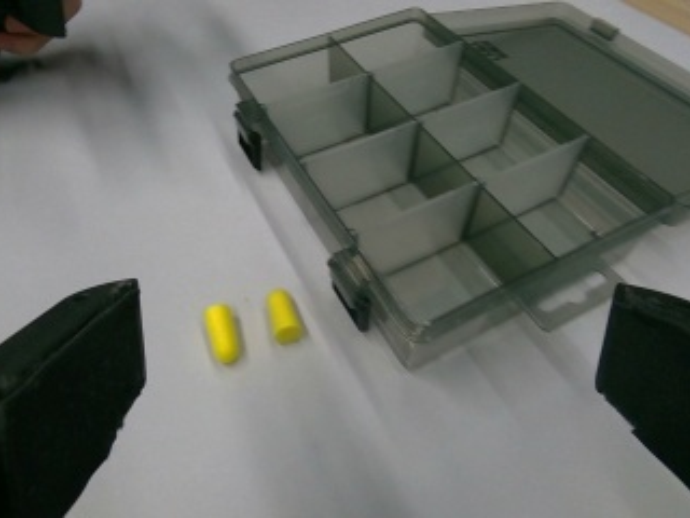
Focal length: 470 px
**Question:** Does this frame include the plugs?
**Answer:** Yes

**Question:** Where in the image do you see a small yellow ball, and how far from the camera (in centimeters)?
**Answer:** I don't see a small yellow ball.

